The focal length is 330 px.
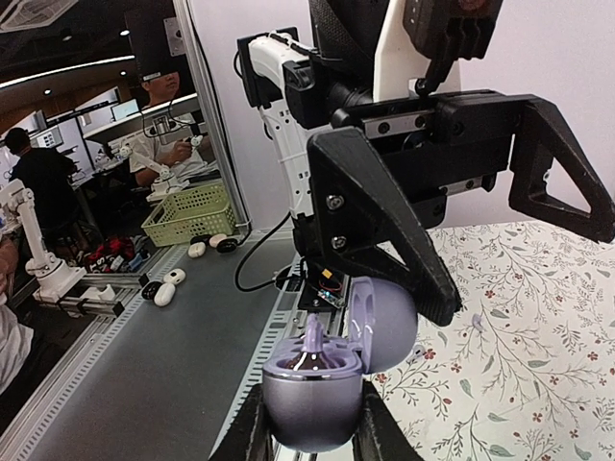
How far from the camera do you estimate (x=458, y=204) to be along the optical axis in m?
0.71

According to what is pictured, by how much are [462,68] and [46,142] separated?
354.5 cm

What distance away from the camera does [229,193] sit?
2.660 ft

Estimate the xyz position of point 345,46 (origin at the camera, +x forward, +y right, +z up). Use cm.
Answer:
(18.4, 2.4, 11.5)

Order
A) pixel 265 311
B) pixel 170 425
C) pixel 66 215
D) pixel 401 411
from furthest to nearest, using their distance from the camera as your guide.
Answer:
pixel 66 215 > pixel 265 311 > pixel 170 425 > pixel 401 411

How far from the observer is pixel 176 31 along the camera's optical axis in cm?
73.7

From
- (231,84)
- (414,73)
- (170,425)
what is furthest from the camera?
(231,84)

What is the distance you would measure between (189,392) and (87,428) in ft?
0.65

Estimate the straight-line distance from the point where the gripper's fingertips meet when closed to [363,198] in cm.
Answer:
6.7

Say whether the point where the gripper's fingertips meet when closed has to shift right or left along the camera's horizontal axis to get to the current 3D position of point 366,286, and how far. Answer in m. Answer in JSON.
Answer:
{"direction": "right", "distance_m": 0.017}

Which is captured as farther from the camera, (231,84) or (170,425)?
(231,84)

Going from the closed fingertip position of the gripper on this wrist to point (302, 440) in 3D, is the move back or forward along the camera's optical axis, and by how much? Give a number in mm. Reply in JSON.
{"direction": "back", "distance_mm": 30}

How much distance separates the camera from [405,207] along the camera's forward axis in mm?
103

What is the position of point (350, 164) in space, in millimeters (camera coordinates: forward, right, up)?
(114, 15, 23)

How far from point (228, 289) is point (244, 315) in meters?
0.10

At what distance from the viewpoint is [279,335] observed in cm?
51.6

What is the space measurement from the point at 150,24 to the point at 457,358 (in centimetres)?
100.0

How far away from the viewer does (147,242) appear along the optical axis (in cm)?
138.8

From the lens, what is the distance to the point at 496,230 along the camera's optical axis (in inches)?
24.98

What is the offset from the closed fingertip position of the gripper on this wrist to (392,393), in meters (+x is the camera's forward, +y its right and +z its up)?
(0.283, 0.107, -0.160)

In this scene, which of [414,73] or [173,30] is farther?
[173,30]

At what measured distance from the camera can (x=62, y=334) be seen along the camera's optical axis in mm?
643

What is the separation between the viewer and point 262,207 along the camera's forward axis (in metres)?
0.83

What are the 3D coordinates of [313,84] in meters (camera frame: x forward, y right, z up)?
(0.249, 0.005, 0.117)

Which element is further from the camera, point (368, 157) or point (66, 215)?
point (66, 215)

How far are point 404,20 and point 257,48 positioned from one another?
0.34 metres

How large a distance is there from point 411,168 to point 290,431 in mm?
132
